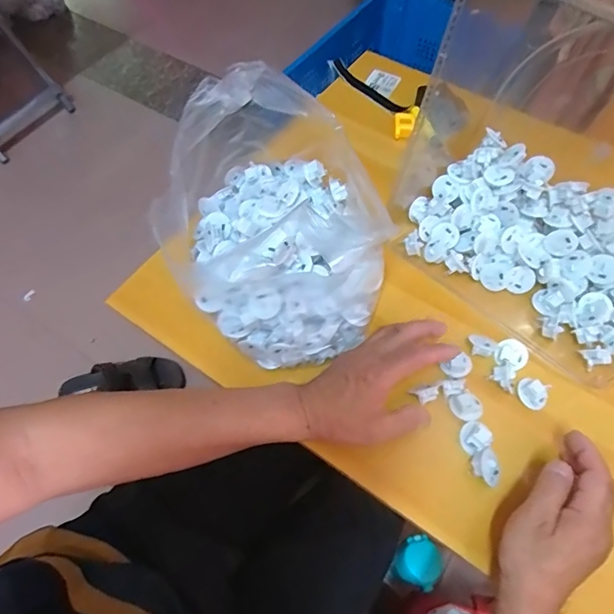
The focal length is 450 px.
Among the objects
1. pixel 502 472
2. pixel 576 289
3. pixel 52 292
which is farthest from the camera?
pixel 52 292

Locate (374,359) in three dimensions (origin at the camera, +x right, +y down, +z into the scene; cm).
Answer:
(6.3, 4.8, 42.3)

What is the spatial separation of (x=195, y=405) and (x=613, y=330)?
43.1 cm

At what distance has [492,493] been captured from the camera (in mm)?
438

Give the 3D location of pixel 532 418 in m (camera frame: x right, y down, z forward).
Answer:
(0.230, 0.113, 0.466)

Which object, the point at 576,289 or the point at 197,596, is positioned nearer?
the point at 197,596

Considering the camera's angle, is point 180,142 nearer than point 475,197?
Yes

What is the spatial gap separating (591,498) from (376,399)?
0.611 feet

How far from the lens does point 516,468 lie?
1.461 feet

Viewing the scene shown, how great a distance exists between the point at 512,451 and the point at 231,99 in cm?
43.3

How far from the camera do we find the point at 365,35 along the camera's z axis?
4.237 feet

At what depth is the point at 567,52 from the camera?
0.768 meters

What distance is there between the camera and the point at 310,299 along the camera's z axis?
1.508 feet

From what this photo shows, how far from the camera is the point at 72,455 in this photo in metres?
0.357

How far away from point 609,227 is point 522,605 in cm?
38.5

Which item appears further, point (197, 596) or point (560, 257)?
point (560, 257)

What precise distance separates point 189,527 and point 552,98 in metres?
0.900

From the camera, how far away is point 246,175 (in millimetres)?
526

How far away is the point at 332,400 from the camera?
0.412 metres

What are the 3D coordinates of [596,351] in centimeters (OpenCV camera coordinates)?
(29.9, 4.6, 47.0)

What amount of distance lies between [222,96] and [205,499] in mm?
418

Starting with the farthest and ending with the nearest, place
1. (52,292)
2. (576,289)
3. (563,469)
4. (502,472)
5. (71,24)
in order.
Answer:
(71,24) → (52,292) → (576,289) → (502,472) → (563,469)

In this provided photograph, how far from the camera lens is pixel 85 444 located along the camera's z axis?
361mm
